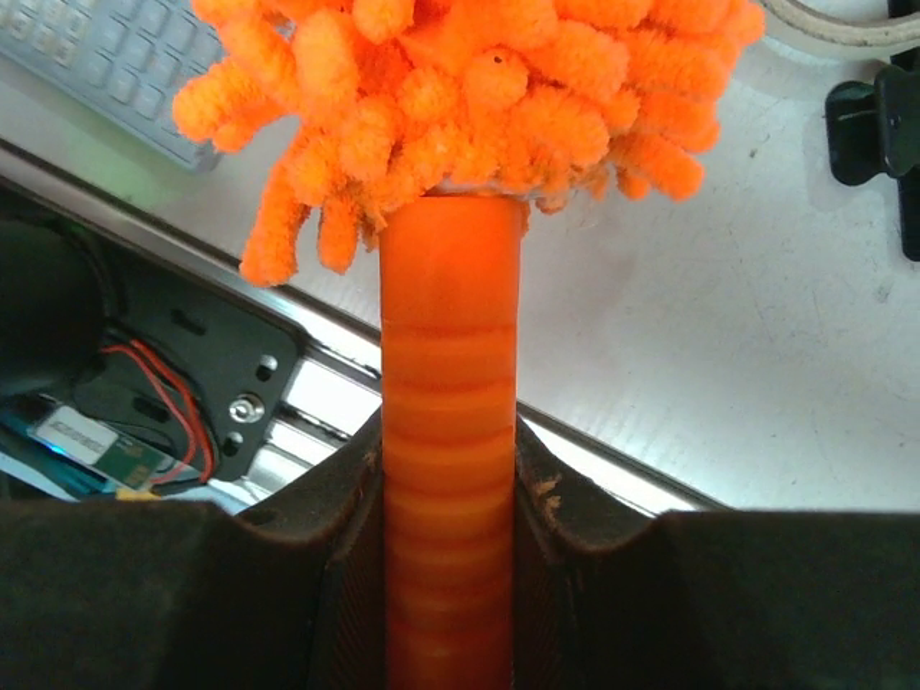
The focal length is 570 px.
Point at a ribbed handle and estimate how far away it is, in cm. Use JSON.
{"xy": [449, 247], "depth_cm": 8.6}
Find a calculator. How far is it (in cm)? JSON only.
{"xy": [122, 56], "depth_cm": 19.9}
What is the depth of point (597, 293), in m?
0.221
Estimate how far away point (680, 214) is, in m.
0.215
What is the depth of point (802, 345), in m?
0.221
